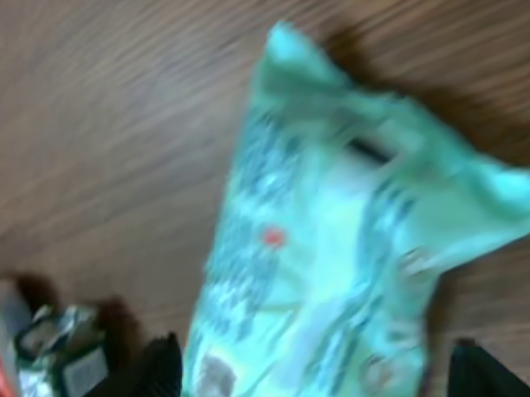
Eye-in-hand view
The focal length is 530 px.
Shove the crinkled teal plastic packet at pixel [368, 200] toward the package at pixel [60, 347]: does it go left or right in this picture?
left

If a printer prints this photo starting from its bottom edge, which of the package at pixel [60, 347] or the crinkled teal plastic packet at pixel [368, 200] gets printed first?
the package

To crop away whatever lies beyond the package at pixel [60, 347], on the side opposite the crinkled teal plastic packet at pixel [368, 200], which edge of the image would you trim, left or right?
left

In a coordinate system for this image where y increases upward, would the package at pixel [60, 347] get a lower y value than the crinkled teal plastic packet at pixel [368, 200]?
yes

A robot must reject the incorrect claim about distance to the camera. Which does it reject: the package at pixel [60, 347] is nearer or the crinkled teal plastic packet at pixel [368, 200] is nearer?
the package is nearer

